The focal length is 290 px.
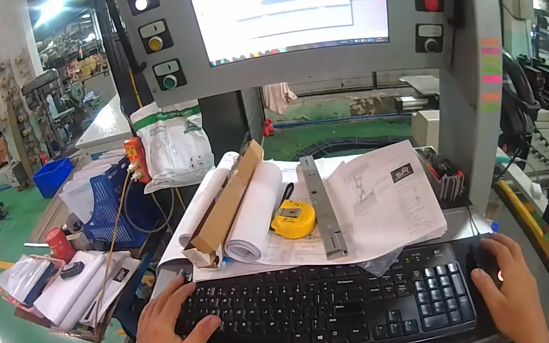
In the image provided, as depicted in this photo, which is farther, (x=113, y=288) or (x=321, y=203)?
(x=113, y=288)

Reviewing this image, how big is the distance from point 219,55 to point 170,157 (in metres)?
0.375

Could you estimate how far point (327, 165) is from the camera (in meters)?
0.631

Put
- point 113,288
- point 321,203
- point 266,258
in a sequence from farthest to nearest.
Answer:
point 113,288 > point 321,203 > point 266,258

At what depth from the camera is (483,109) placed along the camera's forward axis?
16.75 inches

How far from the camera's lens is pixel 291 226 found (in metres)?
0.451

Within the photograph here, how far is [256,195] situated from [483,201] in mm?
475

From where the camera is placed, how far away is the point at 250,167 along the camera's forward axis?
1.886ft

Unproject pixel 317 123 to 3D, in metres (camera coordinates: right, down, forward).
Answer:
(0.590, -0.676, 4.005)

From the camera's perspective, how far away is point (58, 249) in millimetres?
915

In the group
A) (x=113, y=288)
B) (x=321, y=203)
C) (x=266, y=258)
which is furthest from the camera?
(x=113, y=288)

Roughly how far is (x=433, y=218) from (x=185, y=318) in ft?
1.221

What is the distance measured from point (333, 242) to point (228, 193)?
18.5 centimetres

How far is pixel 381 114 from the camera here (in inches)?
160.24

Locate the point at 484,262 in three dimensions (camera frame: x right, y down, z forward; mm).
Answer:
(299, 125, 321)

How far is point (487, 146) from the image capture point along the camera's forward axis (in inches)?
18.08

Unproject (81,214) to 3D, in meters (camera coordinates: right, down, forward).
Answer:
(-0.780, 0.161, 0.987)

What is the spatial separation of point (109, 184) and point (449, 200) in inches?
39.55

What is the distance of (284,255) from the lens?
0.428 m

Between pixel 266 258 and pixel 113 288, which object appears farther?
pixel 113 288

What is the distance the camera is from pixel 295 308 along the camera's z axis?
35.3cm

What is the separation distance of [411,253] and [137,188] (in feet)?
3.505
